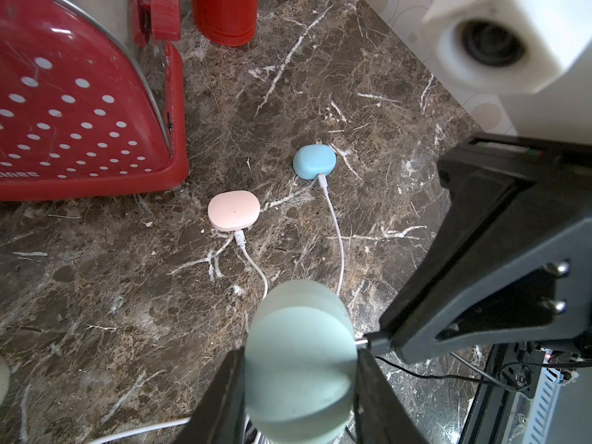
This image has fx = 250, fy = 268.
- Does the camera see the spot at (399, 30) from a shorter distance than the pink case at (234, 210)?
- No
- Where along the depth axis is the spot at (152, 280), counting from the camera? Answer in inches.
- 10.5in or so.
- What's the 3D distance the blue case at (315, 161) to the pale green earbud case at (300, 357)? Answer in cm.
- Roughly 27.4cm in a straight line.
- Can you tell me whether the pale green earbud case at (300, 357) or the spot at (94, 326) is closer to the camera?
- The pale green earbud case at (300, 357), it seems.
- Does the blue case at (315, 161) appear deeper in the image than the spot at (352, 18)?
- No
